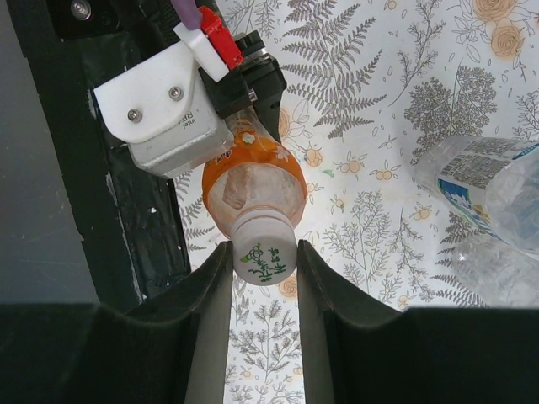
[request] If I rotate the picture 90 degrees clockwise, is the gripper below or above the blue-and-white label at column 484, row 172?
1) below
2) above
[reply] 2)
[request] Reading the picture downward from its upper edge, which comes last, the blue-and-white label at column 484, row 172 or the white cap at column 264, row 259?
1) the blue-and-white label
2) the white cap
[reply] 2)
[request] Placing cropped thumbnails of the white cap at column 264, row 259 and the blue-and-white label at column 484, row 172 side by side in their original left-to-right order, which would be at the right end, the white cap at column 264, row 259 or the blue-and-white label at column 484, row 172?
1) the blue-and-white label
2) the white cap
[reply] 1)
